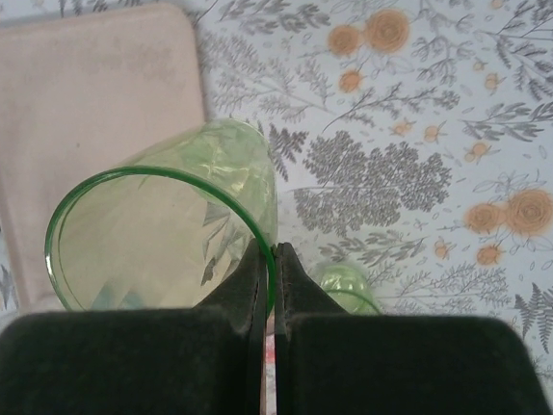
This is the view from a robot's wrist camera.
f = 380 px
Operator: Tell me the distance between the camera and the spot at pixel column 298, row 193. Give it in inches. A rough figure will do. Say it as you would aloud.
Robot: Sixteen inches.
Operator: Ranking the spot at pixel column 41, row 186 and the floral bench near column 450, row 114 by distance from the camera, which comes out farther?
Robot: The spot at pixel column 41, row 186.
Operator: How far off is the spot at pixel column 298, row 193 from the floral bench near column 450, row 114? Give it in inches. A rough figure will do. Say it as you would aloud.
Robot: Seven inches.
